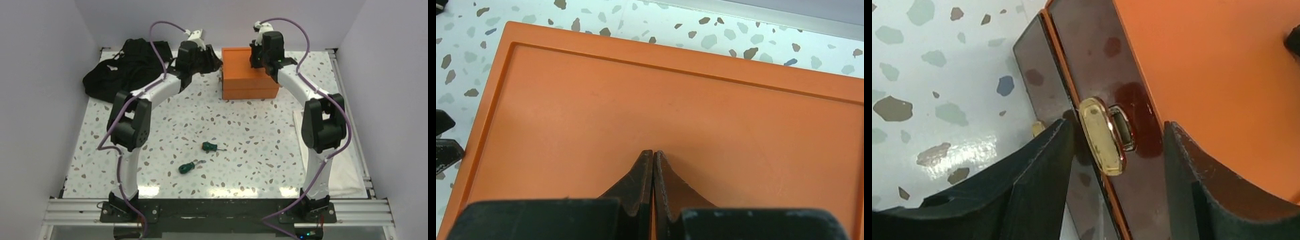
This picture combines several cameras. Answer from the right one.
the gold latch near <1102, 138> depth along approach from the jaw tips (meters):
0.010
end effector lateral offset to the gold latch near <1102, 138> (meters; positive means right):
-0.008
